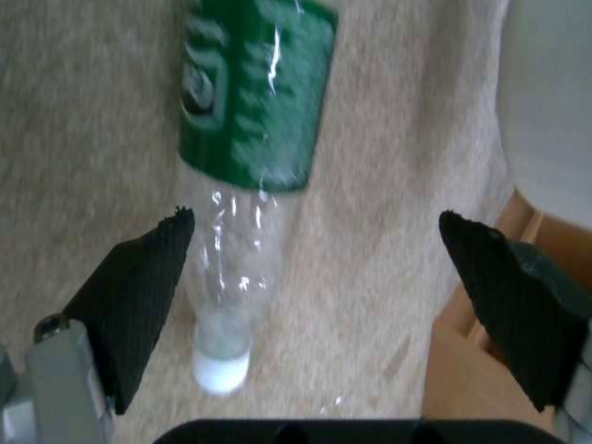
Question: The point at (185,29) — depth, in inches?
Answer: 5.4in

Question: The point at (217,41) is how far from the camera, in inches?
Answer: 4.4in

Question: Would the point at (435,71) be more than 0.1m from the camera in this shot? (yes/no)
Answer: yes

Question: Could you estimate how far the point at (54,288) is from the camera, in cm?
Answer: 13.0cm

